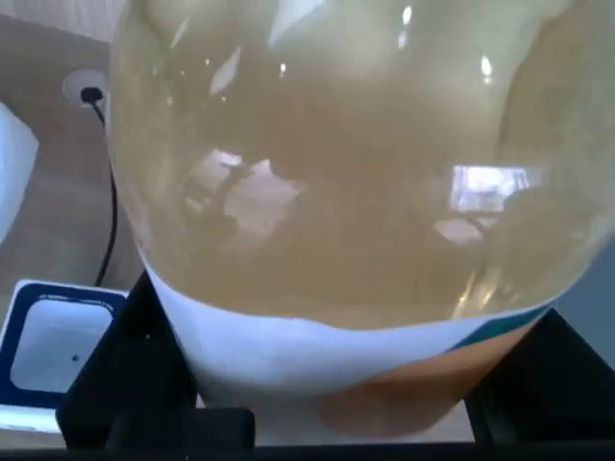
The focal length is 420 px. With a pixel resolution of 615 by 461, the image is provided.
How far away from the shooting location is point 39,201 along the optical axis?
412 mm

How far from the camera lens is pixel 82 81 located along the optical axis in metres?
0.482

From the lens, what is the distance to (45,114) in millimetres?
453

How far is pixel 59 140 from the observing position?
1.463 feet

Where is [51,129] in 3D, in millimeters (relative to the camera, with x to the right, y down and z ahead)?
(-287, -113, 448)

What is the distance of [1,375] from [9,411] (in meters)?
0.027

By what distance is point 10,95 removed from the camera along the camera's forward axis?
451mm

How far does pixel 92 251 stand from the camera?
406 mm

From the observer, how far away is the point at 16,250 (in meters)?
0.387

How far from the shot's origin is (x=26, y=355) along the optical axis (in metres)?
0.299

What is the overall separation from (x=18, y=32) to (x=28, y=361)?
40.9 cm

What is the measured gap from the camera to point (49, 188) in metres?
0.421

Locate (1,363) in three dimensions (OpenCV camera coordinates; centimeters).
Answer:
(-22.9, 10.0, 29.5)

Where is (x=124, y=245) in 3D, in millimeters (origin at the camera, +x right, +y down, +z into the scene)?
(-187, 15, 415)
